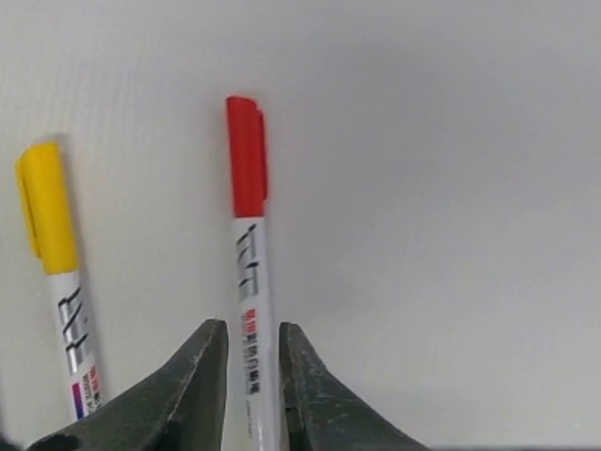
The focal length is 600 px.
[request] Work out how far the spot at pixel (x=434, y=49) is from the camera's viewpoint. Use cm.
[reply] 24.5 cm
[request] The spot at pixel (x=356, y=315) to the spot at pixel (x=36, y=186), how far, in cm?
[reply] 12.2 cm
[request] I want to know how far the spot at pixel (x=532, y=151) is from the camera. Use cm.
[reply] 25.6 cm
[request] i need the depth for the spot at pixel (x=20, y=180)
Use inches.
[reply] 7.6 in
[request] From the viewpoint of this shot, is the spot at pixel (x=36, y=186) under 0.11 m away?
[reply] No
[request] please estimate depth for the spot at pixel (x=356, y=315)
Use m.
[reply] 0.229 m
